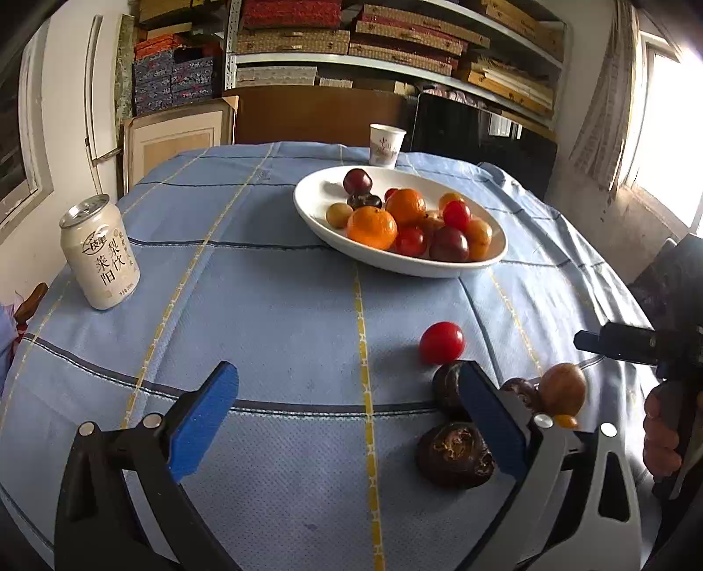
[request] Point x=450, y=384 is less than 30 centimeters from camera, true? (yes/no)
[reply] yes
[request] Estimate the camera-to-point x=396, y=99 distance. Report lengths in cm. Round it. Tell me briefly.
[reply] 107 centimeters or so.
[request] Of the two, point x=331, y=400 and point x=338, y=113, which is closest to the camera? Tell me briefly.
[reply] Point x=331, y=400 is closer.
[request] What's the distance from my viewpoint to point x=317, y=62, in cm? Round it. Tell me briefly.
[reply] It's roughly 98 centimeters from the lens.
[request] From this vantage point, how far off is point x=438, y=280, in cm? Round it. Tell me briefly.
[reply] Roughly 26 centimeters from the viewpoint.
